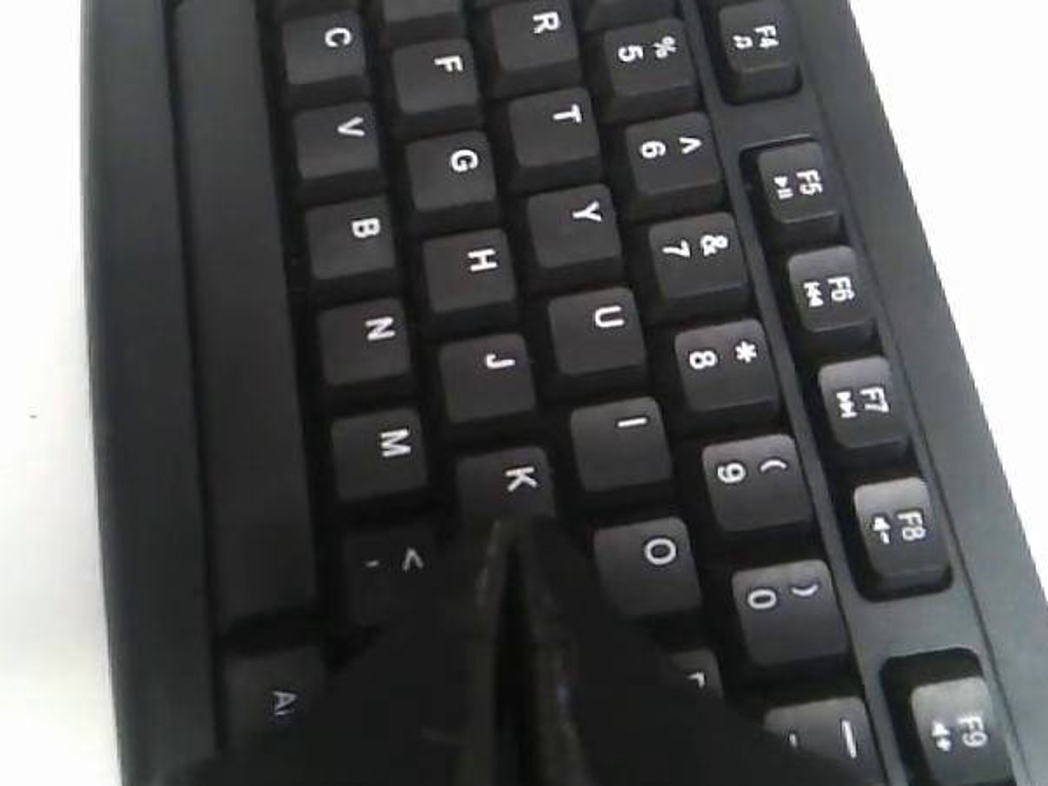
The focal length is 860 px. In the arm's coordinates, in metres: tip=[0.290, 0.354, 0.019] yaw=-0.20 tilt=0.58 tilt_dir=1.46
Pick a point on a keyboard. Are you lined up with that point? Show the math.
Keyboard: pixel (441, 262)
Spot straight below the gripper: (512, 622)
Offset right in the picture ≈ -0.013 m
Offset up in the picture ≈ 0.058 m
Picture right, in the arm's axes = (cos(yaw), sin(yaw)) = (cos(-0.20), sin(-0.20)) = (0.980, -0.199)
Picture up, in the arm's axes = (-sin(yaw), cos(yaw)) = (0.199, 0.980)
Move = offset right * picture right + offset up * picture up = -0.013 * (0.980, -0.199) + 0.058 * (0.199, 0.980) = (-0.001, 0.059) m
Target = tip + move = (0.290, 0.354) + (-0.001, 0.059) = (0.289, 0.413) m
Distance to move = sqrt((-0.001)^2 + 0.059^2) = 0.059 m
Lined up (within 0.02 m)? 0.059 >= 0.02, so no
